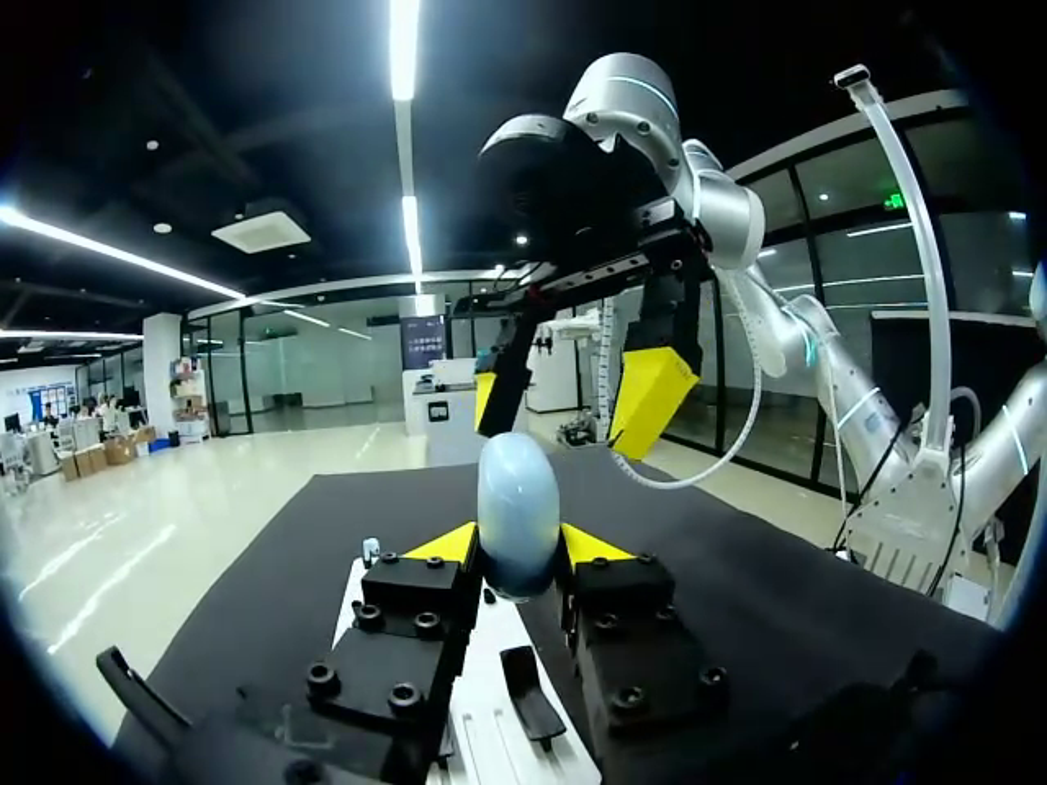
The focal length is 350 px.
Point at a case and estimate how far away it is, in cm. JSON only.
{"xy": [521, 512], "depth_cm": 9.4}
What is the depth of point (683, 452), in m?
2.732
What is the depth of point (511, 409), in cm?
19.3
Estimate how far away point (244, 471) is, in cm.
248.1
